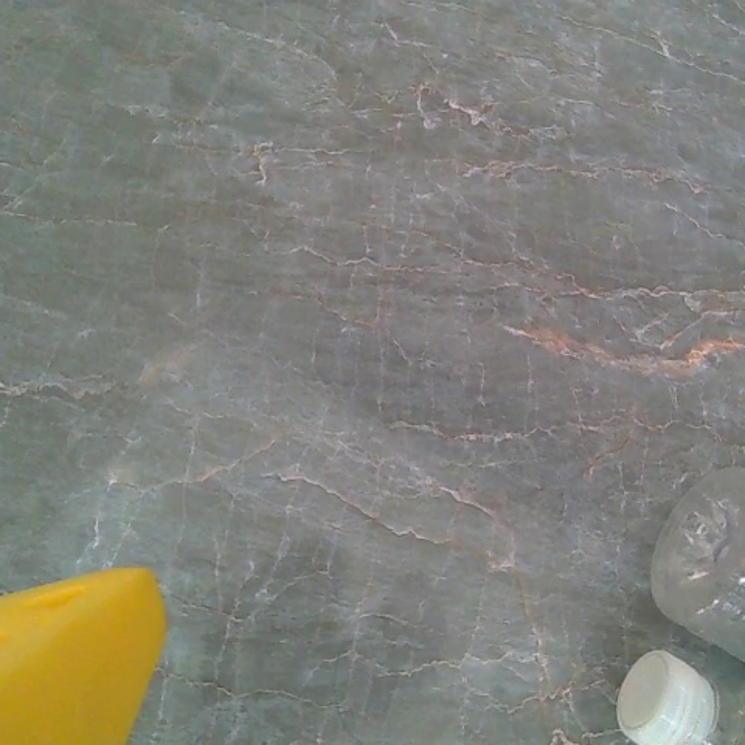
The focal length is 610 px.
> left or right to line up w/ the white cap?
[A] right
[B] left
[A]
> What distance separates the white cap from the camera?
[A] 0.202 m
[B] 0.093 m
[A]
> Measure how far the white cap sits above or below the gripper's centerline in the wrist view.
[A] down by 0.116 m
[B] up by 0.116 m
[A]
